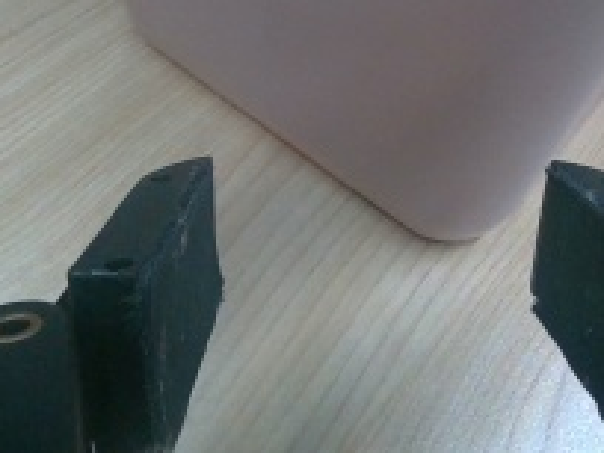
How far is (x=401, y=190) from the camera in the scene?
173mm

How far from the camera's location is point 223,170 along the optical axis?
0.200 m

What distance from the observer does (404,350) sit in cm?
17.4

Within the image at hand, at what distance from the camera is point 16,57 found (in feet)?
0.725

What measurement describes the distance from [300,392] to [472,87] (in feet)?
0.294

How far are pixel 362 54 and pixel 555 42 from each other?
4.5cm

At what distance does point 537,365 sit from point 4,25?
20.9 centimetres

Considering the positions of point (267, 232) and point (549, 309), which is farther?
point (267, 232)

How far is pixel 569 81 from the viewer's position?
118 millimetres

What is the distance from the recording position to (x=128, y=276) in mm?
73

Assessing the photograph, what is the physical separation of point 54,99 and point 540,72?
6.27 inches

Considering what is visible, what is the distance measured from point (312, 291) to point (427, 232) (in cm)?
3.6

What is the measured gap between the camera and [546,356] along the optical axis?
0.569 ft

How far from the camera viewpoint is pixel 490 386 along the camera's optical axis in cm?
17.0

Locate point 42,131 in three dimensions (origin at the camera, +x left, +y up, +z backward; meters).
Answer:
(0.083, 0.030, -0.207)

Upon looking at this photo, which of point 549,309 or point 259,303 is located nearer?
point 549,309

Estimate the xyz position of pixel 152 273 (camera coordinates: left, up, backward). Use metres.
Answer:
(0.017, -0.005, -0.076)

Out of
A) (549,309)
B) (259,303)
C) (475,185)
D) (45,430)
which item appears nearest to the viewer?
(45,430)

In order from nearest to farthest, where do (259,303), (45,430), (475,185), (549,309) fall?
(45,430) → (549,309) → (475,185) → (259,303)

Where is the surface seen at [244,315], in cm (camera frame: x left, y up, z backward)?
(1.6, -2.4, -17.9)

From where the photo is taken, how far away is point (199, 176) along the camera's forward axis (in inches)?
3.98

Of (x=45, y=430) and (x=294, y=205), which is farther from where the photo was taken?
(x=294, y=205)
